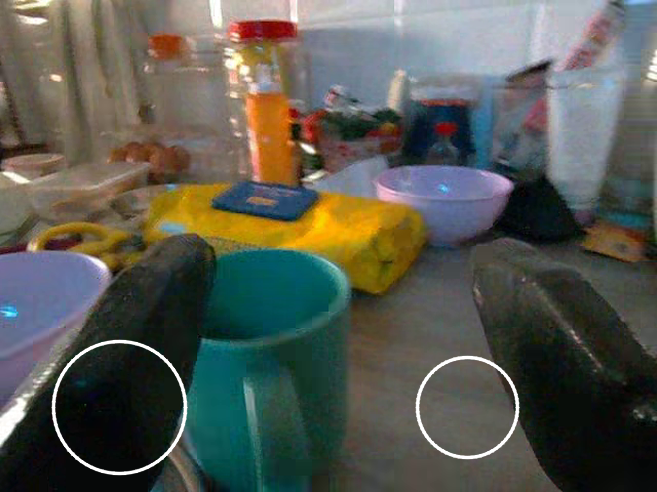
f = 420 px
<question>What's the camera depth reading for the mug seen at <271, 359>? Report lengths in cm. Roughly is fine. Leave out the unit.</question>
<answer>14</answer>
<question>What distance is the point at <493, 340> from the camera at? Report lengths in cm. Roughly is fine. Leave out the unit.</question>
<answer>9</answer>
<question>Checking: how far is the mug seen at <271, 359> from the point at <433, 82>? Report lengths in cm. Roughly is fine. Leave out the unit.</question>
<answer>49</answer>
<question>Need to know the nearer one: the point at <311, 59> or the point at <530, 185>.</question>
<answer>point at <530, 185></answer>
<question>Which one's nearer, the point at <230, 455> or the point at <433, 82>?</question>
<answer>point at <230, 455></answer>
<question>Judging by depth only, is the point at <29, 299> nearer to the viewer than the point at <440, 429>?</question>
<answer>no</answer>
